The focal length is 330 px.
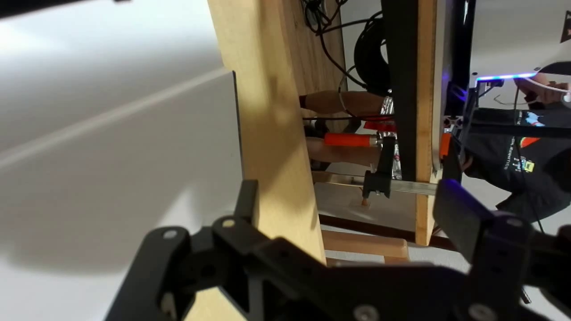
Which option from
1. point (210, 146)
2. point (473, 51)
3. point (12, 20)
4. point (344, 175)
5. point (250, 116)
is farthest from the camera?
point (344, 175)

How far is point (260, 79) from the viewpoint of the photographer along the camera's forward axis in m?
0.377

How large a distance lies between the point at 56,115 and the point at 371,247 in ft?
2.359

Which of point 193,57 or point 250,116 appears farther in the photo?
point 250,116

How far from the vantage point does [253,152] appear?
37.9 centimetres

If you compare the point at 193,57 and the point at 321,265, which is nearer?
the point at 321,265

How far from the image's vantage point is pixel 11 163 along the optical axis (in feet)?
0.556

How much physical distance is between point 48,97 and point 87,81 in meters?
0.023

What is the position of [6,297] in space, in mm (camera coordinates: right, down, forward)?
(-151, 73, 176)

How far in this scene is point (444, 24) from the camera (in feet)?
1.271

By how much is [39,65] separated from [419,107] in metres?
0.418

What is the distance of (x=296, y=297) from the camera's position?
7.9cm

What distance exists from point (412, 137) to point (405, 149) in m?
0.024

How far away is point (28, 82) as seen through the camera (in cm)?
17.1

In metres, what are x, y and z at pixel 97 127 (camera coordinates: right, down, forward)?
(-0.115, -0.020, 0.198)

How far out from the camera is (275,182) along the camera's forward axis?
42.6cm

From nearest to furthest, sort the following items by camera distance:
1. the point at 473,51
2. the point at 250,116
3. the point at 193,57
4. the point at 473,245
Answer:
the point at 473,245 → the point at 193,57 → the point at 250,116 → the point at 473,51

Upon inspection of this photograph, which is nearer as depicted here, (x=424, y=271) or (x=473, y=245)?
(x=424, y=271)

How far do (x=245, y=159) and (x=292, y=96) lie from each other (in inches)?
5.02

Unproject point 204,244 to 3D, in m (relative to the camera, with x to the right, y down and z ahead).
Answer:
(-0.028, 0.028, 0.112)

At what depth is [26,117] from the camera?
17.3 centimetres

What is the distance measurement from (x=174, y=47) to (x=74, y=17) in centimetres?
6.8

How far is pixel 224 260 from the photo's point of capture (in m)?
0.113
